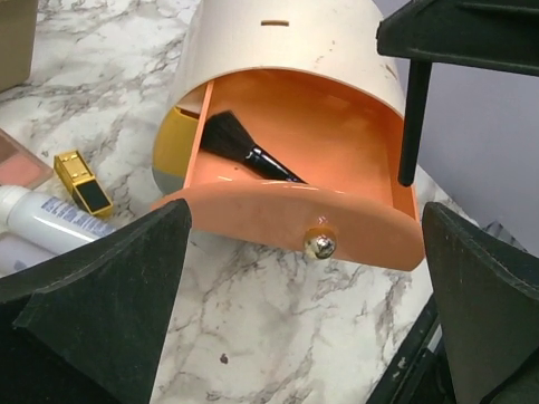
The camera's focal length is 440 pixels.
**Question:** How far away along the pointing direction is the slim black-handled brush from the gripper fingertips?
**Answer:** 13.8 cm more.

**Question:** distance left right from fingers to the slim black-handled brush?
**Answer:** About 6.7 cm to the left.

